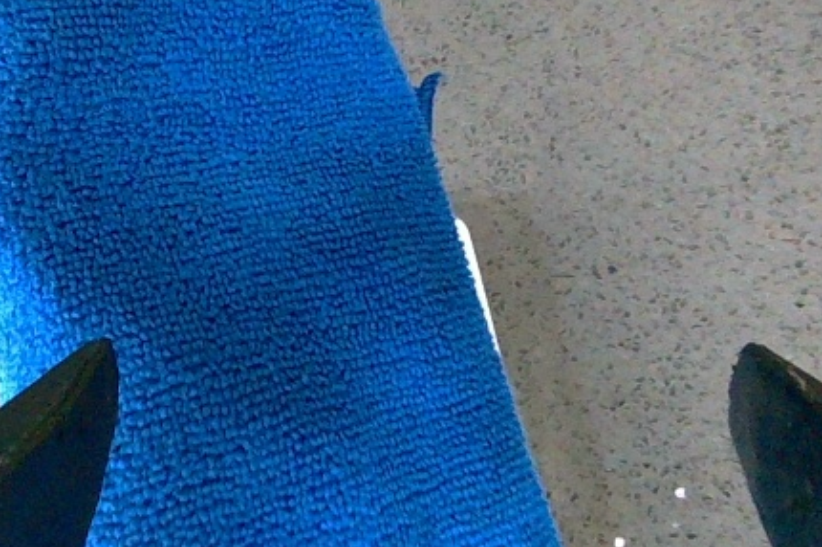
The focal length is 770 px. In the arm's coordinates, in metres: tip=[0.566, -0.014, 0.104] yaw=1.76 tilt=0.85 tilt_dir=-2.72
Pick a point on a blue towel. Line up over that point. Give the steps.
Blue towel: pixel (197, 182)
Going straight down, the gripper lands at: (456, 398)
Offset right in the image ~ -0.047 m
Offset up in the image ~ 0.038 m
Image right, in the arm's axes = (cos(yaw), sin(yaw)) = (cos(1.76), sin(1.76)) = (-0.188, 0.982)
Image up, in the arm's axes = (-sin(yaw), cos(yaw)) = (-0.982, -0.188)
Move = offset right * image right + offset up * image up = -0.047 * (-0.188, 0.982) + 0.038 * (-0.982, -0.188) = (-0.028, -0.053) m
Target = tip + move = (0.566, -0.014) + (-0.028, -0.053) = (0.538, -0.067) m
Length of the move = sqrt((-0.028)**2 + (-0.053)**2) = 0.060 m
Lined up already (within 0.02 m)? 0.060 >= 0.02, so no
